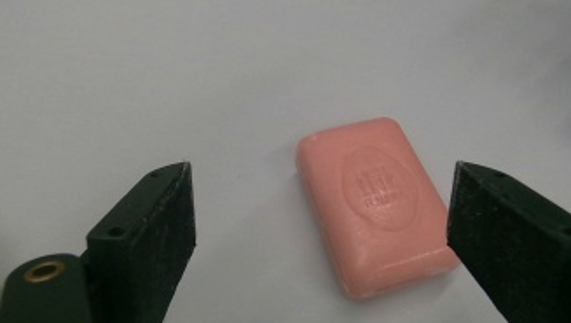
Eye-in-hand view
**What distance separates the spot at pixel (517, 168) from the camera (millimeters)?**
202 mm

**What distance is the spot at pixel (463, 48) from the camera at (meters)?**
0.253 m

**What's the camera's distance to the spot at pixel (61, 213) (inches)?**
7.3 in

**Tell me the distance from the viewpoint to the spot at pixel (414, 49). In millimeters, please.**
251 mm

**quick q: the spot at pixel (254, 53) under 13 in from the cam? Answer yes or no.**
yes

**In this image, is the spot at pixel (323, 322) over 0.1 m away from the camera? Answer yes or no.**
yes

